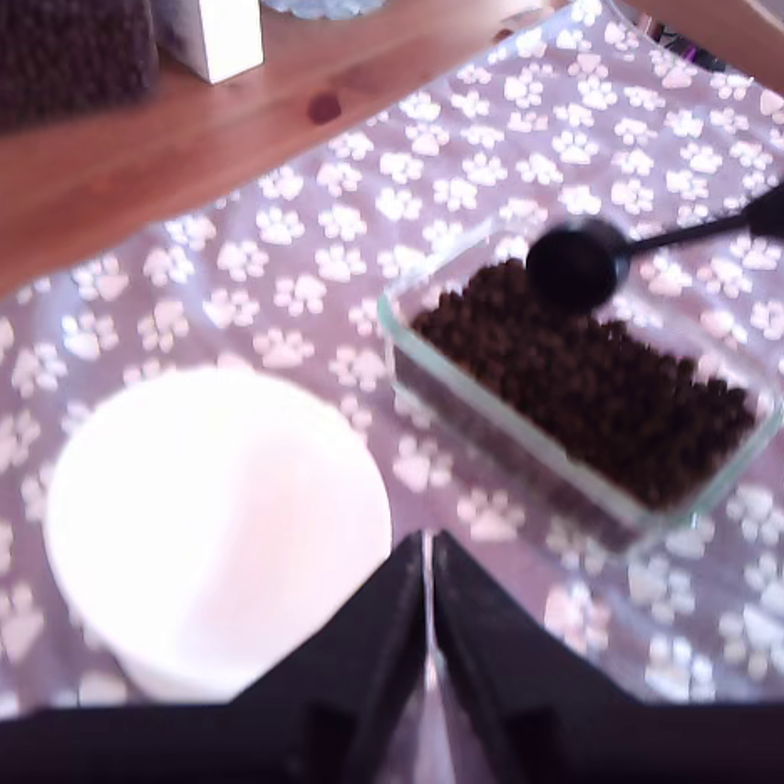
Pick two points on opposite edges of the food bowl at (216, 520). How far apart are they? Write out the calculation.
Actual span ≈ 13.1 cm
Opposite edges: (84, 624), (333, 410)
Span in the image = √((333 − 84)² + (624 − 410)²) = 328 px
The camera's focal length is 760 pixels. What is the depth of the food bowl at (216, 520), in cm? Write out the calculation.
Depth = focal length × actual span / span in the image = 760 × 13.1 / 328 = 30.4 cm
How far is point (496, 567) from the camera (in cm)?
36.2
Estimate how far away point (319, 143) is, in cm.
55.9
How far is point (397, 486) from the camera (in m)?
0.386
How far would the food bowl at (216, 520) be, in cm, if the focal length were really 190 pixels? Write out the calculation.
Depth = focal length × actual span / span in the image = 190 × 13.1 / 328 = 7.6 cm
